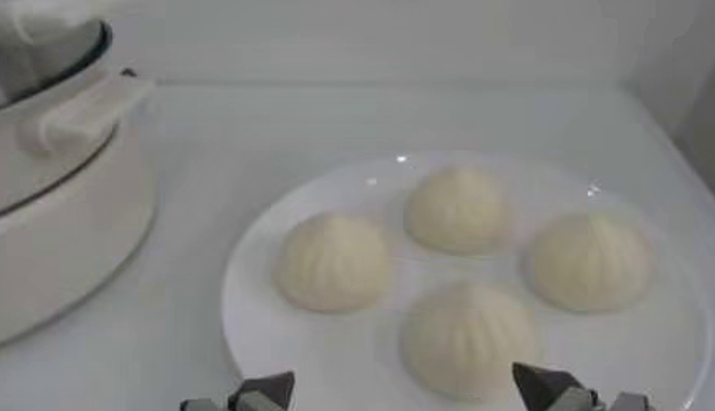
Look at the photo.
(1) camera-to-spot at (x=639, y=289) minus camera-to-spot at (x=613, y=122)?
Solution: -0.252 m
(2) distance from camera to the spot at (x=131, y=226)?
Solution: 0.417 m
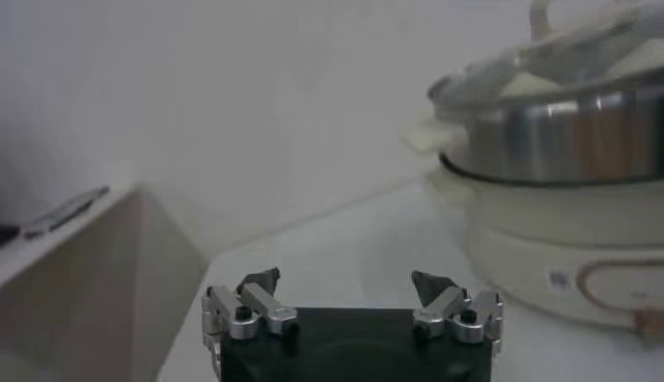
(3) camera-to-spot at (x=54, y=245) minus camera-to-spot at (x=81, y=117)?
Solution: -0.180 m
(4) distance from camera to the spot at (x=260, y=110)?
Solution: 0.634 m
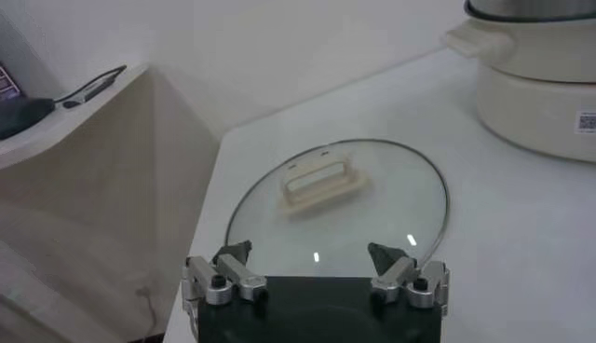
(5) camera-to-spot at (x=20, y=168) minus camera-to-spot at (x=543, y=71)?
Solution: 0.450 m
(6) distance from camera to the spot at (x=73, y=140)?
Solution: 0.700 m
